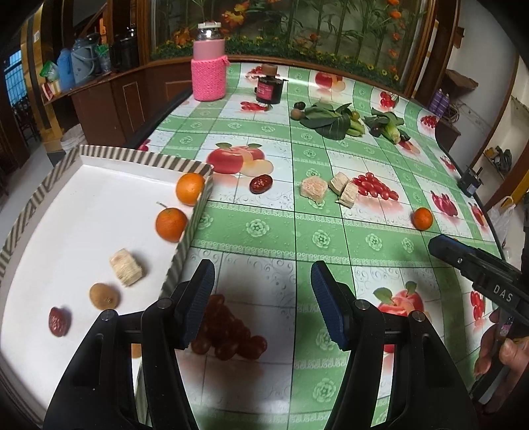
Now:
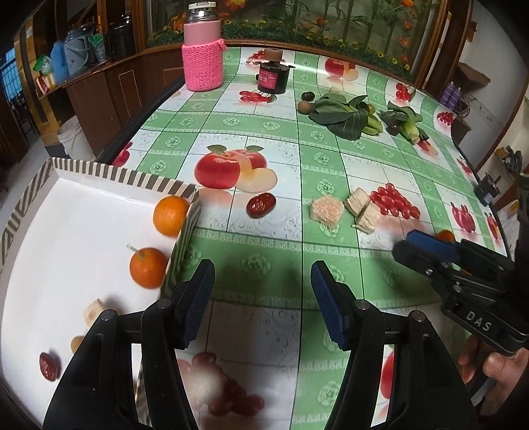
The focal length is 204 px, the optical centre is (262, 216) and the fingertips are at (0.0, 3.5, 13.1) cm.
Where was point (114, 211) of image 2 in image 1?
[139, 188]
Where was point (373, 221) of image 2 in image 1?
[352, 195]
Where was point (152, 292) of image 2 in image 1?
[172, 246]
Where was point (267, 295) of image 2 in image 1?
[267, 248]
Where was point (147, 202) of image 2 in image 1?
[168, 182]
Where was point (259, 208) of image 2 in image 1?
[259, 185]
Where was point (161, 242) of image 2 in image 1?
[182, 207]
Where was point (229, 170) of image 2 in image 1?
[234, 160]
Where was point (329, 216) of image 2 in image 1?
[315, 191]
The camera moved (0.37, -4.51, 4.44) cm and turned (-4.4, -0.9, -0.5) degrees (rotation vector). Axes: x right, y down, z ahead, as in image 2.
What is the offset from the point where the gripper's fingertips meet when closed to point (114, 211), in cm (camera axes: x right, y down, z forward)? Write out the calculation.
In image 1: (139, 188)
Lens distortion: too large to triangulate
Depth by eye ≈ 16.4 cm
Right of the camera ≈ -14.7 cm
Down from the camera ≈ -0.4 cm
From the fingertips = (right, down, depth) - fingertips = (-14.7, -0.4, 16.4) - (0.0, 3.5, 13.1) = (-14.7, -3.9, 3.3) cm
Would the fingertips close on that exact spot? no
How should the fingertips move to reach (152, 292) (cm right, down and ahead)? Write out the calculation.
In image 1: (172, 246)
Lens distortion: too large to triangulate
Depth by eye ≈ 13.4 cm
Right of the camera ≈ -8.5 cm
Down from the camera ≈ 5.9 cm
From the fingertips = (right, down, depth) - fingertips = (-8.5, 5.9, 13.4) - (0.0, 3.5, 13.1) = (-8.5, 2.4, 0.3) cm
Would the fingertips close on that exact spot? no
